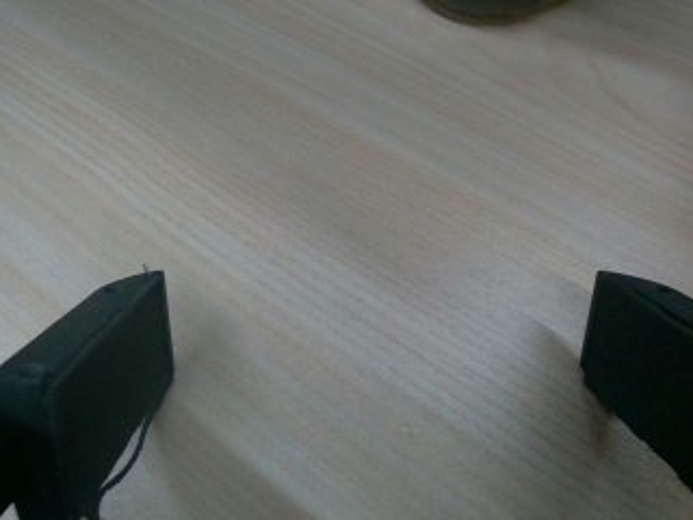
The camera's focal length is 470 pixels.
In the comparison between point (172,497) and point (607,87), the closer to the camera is point (172,497).
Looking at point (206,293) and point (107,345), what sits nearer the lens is point (107,345).
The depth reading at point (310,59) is 5.7 inches.
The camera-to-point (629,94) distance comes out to 5.5 inches.
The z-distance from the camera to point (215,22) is 6.0 inches.
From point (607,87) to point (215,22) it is 4.9 inches.
